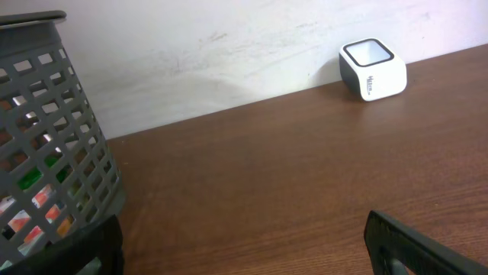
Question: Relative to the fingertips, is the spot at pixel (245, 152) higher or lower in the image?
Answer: The spot at pixel (245, 152) is higher in the image.

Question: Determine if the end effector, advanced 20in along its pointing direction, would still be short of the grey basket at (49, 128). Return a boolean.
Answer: False

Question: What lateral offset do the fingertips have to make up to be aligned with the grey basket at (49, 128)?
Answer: Roughly 0.22m to the left.

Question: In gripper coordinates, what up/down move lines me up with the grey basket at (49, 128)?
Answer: Move the gripper 0.04m down.

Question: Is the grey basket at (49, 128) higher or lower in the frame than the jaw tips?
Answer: The grey basket at (49, 128) is higher in the frame.

